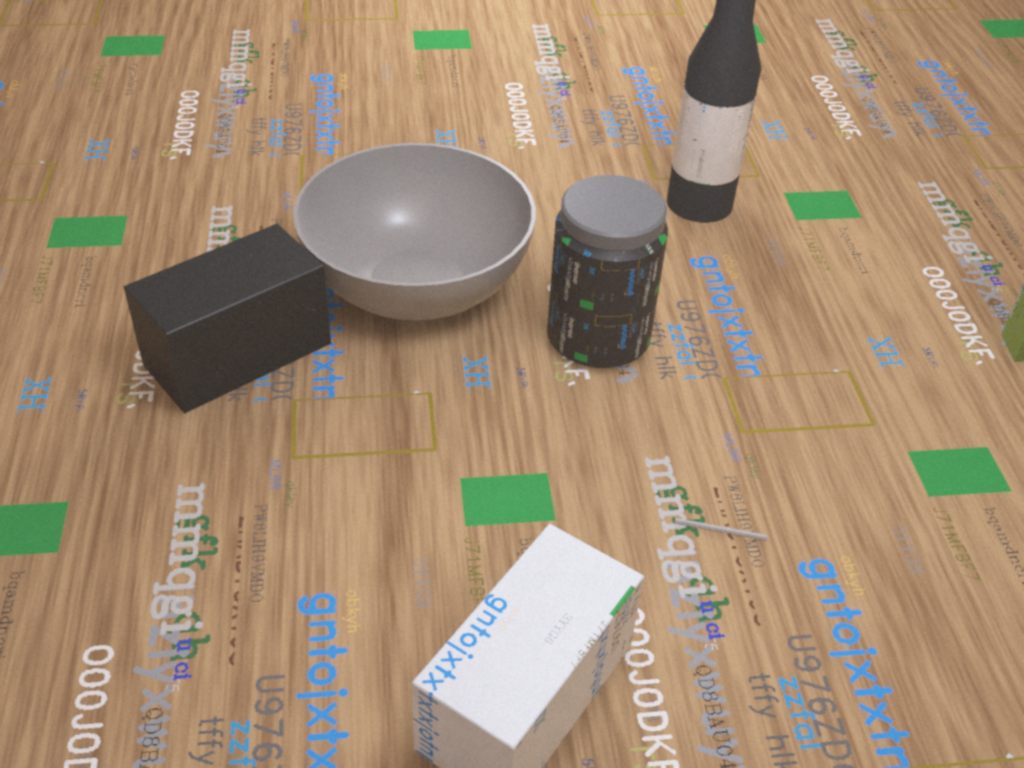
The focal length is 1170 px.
Looking at this photo, what's the depth of the box at [229, 316]? Answer in meters. Return JSON. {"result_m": 0.813}
i need the depth for the spot at [671, 216]
Answer in meters. Return JSON. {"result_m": 1.035}
Compute the depth difference, the spot at [595, 92] minus the spot at [163, 403]. Answer in meters. Return JSON. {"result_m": 0.338}
depth of the bowl at [415, 228]
Answer in meters. Return JSON. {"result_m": 0.989}
Find the distance between the spot at [651, 283] and the camera. Answer in meters. Return JSON. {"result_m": 0.842}
What's farther from the viewpoint: the spot at [287, 118] or the spot at [94, 467]? Return JSON. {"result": "spot at [287, 118]"}
Report the depth value at the spot at [722, 8]. Answer in meters. Return JSON. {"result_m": 0.911}
What is the Euclidean distance between the spot at [94, 467] and the bowl at [415, 228]? Answer in meters. Return JSON. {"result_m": 0.336}
